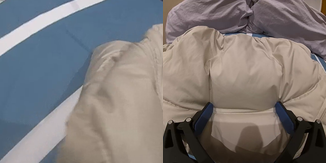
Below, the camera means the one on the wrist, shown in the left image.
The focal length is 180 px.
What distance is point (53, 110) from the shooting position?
0.182 meters

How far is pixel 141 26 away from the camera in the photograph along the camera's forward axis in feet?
0.832

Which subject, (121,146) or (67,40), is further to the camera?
(67,40)

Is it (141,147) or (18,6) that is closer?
(141,147)

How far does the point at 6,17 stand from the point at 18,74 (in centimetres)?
11.6

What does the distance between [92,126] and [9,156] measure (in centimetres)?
12.1

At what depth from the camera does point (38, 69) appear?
20.7 centimetres

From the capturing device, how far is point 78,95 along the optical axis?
192 millimetres

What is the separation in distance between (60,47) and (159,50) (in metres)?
0.136

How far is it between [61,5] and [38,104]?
0.555 feet

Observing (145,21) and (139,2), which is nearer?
(145,21)

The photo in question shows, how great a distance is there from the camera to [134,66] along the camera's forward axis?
10.3cm

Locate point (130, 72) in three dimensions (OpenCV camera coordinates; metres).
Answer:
(0.028, -0.005, 0.099)

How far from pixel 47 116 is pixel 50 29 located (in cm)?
12.5

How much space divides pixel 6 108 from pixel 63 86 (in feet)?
0.229

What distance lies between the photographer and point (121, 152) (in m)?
0.071

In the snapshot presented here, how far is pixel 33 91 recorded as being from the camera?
0.192 metres

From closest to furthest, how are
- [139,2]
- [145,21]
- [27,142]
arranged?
[27,142], [145,21], [139,2]

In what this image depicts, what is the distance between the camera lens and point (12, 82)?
0.647 feet

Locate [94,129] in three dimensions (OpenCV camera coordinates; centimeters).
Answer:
(0.6, 2.3, 8.1)

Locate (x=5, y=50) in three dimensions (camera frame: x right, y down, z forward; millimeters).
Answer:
(-106, -42, 220)

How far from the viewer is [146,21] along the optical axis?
261mm

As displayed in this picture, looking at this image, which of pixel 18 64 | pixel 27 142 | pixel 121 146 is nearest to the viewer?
pixel 121 146
